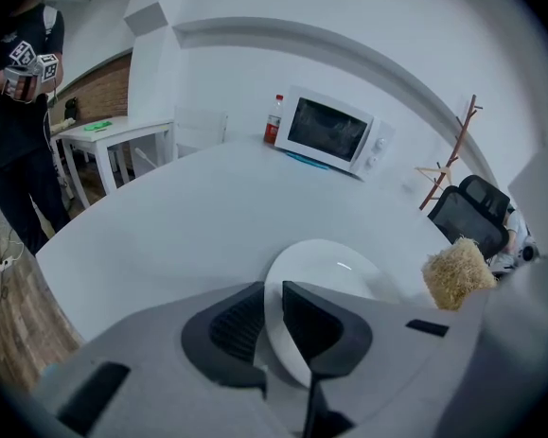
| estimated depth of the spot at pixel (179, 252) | 12cm |
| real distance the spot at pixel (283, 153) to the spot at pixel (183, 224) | 47cm |
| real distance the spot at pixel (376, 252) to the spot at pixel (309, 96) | 52cm |
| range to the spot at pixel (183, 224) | 14cm |
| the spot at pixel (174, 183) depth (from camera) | 20cm |
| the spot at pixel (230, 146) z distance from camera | 43cm |
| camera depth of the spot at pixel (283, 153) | 52cm |
